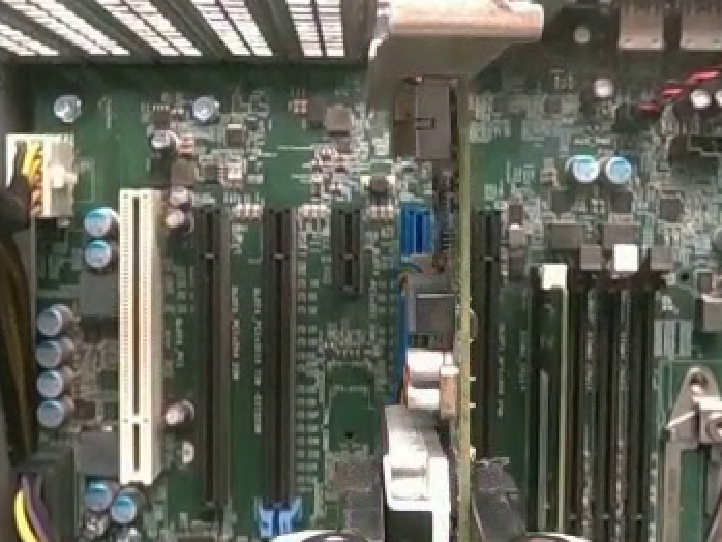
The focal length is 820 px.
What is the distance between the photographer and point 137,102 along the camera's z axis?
246 millimetres

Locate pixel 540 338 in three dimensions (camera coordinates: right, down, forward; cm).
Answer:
(5.3, 2.0, 24.0)

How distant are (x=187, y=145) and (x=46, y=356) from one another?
0.075m

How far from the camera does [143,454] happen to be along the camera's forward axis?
0.238m

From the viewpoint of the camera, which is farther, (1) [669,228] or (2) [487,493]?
(1) [669,228]

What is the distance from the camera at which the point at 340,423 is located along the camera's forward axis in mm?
251

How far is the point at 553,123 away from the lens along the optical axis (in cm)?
24.6

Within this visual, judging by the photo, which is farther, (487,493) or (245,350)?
(245,350)

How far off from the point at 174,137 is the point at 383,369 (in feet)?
0.310

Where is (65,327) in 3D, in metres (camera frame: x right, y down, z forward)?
(-0.088, 0.017, 0.245)

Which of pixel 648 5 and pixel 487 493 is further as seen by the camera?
pixel 648 5

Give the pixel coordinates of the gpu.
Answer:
(433,354)

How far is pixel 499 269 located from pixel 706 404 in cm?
7.6

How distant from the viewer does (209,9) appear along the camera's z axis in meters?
0.179

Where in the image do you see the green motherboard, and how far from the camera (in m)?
(272, 189), 0.248 m

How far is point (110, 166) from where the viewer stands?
0.247m

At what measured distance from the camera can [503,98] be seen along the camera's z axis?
24.6cm

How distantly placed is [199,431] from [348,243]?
72 millimetres

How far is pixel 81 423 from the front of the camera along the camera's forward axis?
251 millimetres
